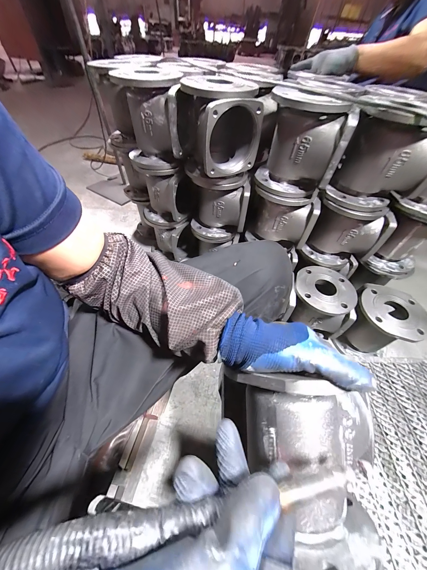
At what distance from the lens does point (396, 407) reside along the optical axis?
0.44 m

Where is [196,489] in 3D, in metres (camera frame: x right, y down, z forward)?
(-0.012, 0.141, 0.145)

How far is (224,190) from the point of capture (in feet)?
2.00

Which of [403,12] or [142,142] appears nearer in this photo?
[142,142]

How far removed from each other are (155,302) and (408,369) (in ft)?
1.95

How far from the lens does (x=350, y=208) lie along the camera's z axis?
1.750ft

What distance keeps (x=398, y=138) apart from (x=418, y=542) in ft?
2.35

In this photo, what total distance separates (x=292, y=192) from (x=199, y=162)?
27.7 centimetres

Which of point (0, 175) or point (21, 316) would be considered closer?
point (0, 175)

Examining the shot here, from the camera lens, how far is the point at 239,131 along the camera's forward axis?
521 millimetres

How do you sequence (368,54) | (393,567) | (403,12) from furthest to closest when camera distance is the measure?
(403,12), (368,54), (393,567)

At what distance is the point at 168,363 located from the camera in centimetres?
30.1

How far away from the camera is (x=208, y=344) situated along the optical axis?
0.716 feet

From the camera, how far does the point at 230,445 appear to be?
17.2 centimetres

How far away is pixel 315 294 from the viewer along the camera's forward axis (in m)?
0.62

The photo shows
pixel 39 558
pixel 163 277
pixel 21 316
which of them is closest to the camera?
pixel 39 558

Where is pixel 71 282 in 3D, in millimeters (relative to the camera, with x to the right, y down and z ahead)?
(-168, -3, 249)

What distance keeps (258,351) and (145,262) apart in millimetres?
176

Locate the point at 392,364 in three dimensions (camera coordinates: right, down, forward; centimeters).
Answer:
(41.5, 18.4, 48.6)

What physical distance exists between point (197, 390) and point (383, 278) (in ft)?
2.37

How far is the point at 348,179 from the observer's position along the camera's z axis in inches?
21.41

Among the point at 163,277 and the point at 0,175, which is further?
the point at 163,277

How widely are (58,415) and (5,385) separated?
0.10m
